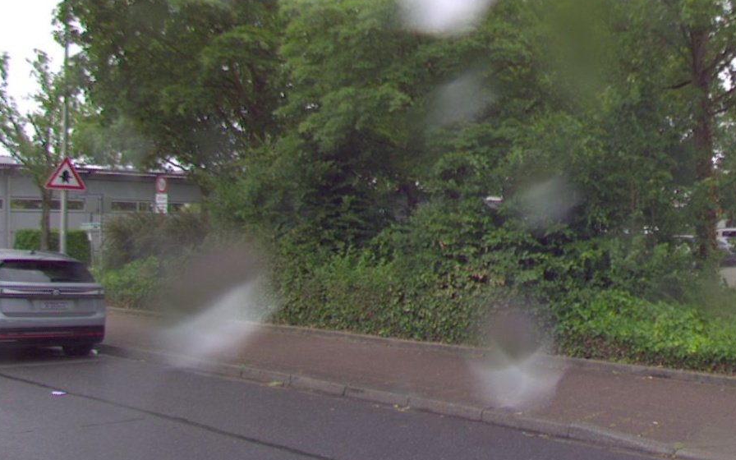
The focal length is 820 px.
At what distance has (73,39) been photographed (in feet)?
60.6

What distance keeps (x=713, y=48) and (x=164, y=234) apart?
14.0 meters

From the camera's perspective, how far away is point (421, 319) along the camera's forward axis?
11647 millimetres

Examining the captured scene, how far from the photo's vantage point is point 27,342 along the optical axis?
11.9m

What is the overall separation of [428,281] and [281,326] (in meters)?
3.64

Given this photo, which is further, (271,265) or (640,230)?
(271,265)

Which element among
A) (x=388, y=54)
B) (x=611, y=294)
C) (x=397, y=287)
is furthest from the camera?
(x=388, y=54)

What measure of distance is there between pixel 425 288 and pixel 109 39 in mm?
10794

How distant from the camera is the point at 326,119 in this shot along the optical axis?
14277 millimetres

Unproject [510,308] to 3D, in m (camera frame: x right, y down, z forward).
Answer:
(1.82, 0.98, 10.31)

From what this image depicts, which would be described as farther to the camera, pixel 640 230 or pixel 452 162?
pixel 452 162

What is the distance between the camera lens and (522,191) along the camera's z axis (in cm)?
1227

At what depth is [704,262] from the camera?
10143 millimetres

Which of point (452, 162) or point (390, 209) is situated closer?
point (452, 162)

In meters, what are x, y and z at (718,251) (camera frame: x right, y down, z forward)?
(4.43, 0.28, 9.84)

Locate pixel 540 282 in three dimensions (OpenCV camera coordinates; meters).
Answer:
(2.19, 0.65, 10.24)

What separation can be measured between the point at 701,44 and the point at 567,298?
12.9 feet

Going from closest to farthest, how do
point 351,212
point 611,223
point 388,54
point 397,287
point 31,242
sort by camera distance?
point 611,223 → point 397,287 → point 388,54 → point 351,212 → point 31,242

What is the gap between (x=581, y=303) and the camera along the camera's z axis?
961cm

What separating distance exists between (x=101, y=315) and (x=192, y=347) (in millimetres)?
1329

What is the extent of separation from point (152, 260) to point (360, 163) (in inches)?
297

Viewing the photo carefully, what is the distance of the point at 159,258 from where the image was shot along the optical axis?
67.2 feet

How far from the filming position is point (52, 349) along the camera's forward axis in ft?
39.7
